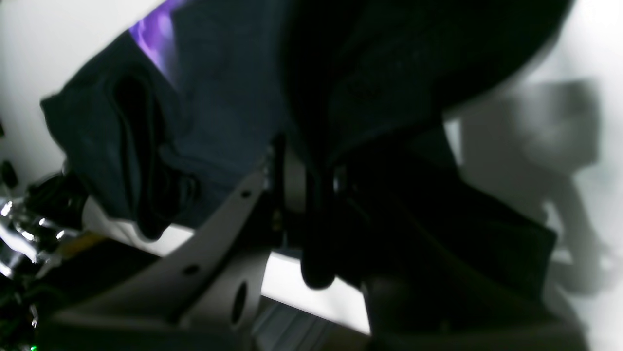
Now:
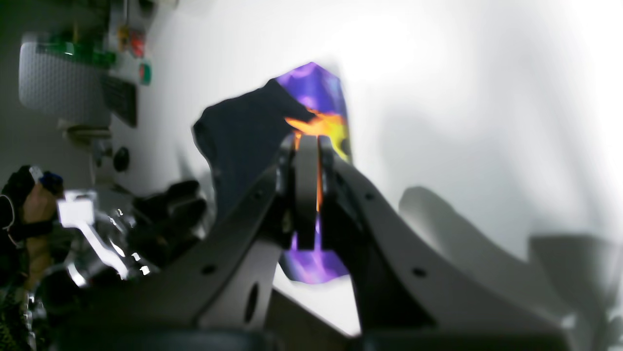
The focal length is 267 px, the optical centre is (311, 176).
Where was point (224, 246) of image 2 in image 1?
on the gripper
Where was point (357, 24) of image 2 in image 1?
out of view
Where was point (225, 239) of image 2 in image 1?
on the gripper
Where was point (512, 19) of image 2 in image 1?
out of view
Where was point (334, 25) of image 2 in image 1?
out of view
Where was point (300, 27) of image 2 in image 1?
out of view
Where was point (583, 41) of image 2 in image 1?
out of view
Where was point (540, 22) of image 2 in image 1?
out of view
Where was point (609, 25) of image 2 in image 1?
out of view
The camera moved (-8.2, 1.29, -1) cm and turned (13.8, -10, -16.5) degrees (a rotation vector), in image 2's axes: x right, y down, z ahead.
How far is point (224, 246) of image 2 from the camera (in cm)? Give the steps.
Match in image 1: it moves with the camera, so can't triangulate
Estimated depth ≈ 6.6 cm
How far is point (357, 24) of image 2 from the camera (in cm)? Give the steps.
Match in image 1: out of view, so can't triangulate
Estimated depth ≈ 24.2 cm
